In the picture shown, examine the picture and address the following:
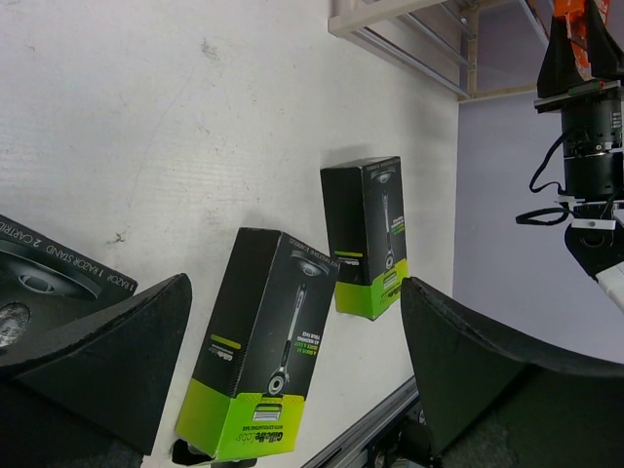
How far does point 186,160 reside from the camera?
0.309 meters

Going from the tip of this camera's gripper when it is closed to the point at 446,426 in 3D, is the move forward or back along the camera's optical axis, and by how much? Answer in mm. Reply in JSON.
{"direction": "back", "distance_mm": 49}

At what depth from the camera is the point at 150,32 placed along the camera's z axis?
0.913ft

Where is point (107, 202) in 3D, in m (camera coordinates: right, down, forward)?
(-0.140, -0.025, 0.264)

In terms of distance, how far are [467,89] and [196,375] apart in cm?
73.2

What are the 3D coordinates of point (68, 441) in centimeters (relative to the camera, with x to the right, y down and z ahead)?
(-4.7, 4.0, 7.4)

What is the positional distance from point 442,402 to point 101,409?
0.085 meters

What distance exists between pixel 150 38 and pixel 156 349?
253 mm

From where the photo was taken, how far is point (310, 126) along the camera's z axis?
1.394 feet

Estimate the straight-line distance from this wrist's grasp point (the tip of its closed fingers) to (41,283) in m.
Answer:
0.135

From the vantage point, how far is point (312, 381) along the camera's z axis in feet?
1.507

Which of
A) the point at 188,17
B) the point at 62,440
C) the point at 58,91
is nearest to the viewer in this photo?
the point at 62,440

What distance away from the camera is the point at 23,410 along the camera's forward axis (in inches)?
2.46

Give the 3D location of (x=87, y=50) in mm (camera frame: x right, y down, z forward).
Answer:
(-145, -123, 247)

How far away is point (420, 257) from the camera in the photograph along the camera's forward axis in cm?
68.1

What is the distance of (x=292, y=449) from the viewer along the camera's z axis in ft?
1.155

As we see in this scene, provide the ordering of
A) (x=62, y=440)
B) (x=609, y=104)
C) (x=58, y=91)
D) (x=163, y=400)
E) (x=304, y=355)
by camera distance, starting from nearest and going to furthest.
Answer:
(x=62, y=440) < (x=163, y=400) < (x=58, y=91) < (x=304, y=355) < (x=609, y=104)

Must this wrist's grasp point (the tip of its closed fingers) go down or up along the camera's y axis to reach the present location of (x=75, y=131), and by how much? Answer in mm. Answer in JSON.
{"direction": "up", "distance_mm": 86}

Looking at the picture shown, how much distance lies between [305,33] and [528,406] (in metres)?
0.428

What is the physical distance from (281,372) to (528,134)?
70.6 cm

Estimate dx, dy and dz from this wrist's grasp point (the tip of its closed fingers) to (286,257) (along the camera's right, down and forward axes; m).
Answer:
(-0.015, 0.000, 0.179)

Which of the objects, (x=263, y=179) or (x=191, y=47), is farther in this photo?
(x=263, y=179)

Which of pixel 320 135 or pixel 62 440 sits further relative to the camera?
pixel 320 135

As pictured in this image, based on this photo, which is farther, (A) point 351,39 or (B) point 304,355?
(A) point 351,39

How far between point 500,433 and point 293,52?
1.317ft

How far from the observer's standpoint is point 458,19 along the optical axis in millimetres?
692

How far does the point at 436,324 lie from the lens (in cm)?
10.8
